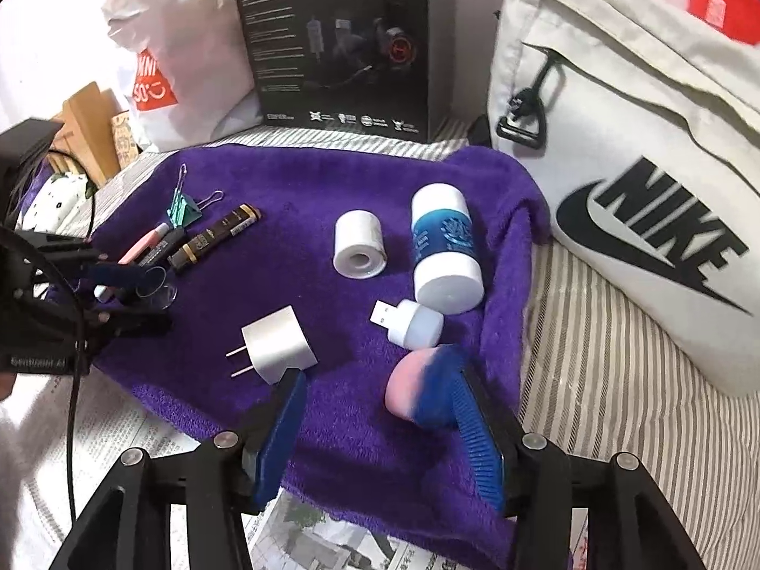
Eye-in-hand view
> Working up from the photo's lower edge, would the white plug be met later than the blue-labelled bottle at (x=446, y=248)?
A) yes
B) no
B)
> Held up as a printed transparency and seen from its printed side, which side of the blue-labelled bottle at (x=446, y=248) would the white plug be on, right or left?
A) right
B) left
B)
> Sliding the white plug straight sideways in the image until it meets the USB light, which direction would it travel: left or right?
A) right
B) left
A)
